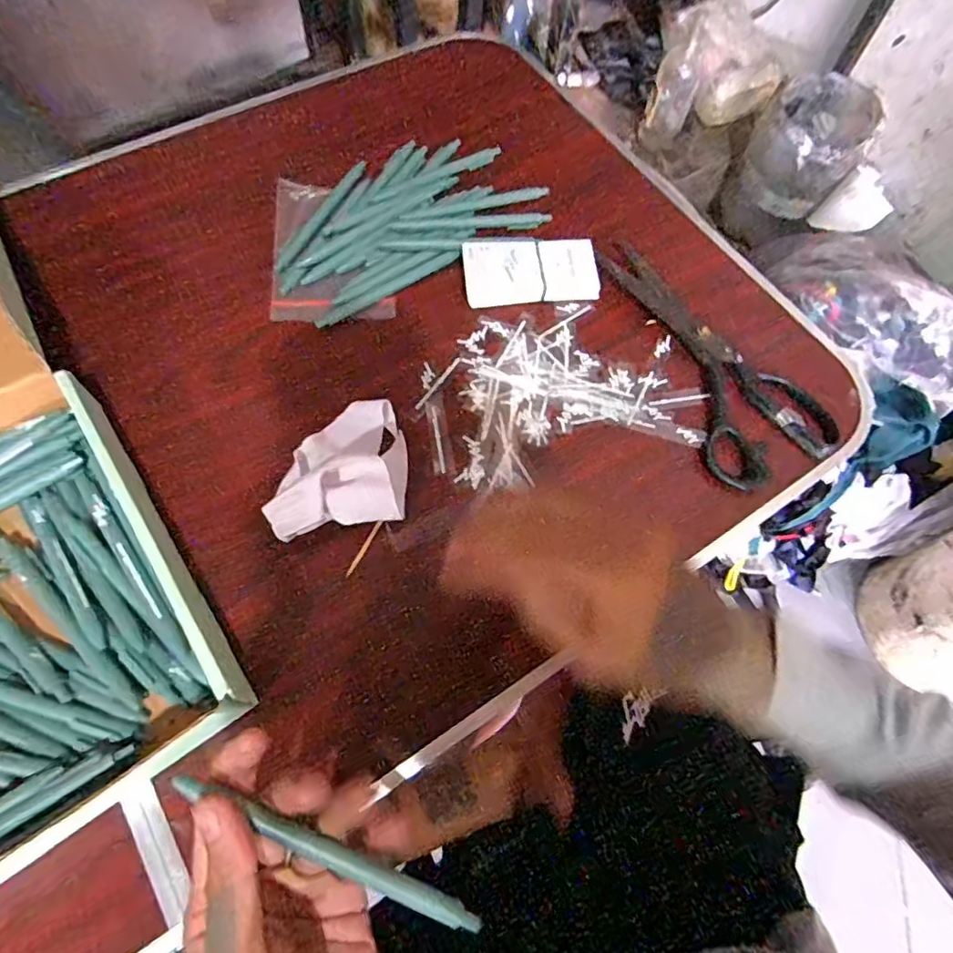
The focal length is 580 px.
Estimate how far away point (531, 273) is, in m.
0.49
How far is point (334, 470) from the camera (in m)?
0.39
